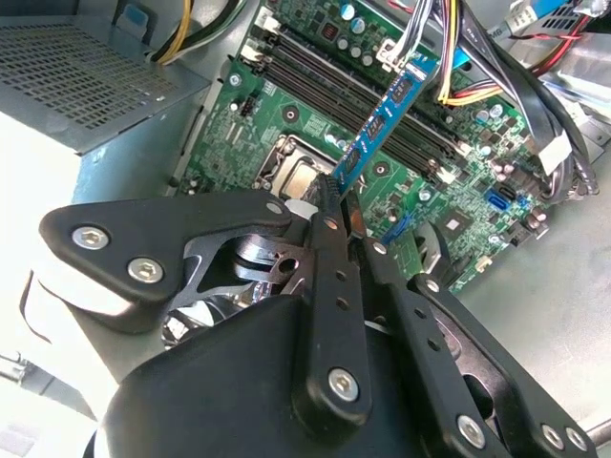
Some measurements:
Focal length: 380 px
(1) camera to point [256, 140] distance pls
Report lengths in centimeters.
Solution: 27.5 centimeters.
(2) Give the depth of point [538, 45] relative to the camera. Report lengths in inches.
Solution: About 7.4 inches.
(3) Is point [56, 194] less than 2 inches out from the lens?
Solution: no
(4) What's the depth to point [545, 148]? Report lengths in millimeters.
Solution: The camera is 184 millimeters from point [545, 148].
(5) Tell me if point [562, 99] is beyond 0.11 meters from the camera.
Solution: yes
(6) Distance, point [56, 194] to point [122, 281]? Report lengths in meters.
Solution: I get 0.102 meters.
